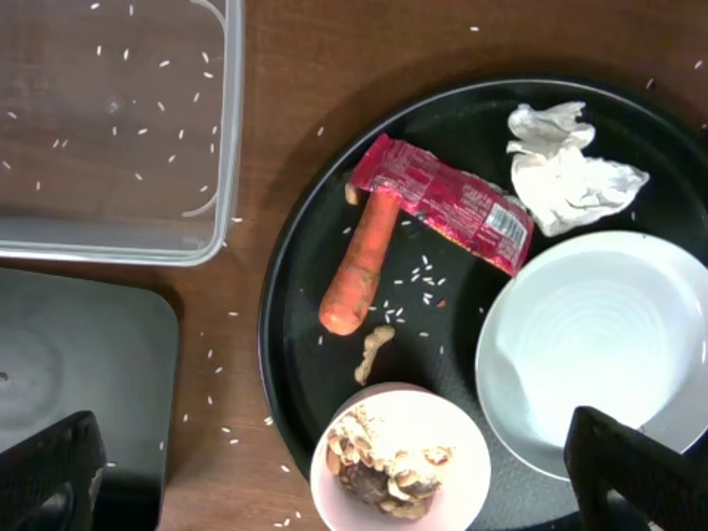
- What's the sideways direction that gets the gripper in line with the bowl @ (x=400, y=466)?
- Right.
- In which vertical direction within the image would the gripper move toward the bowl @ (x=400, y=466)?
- Down.
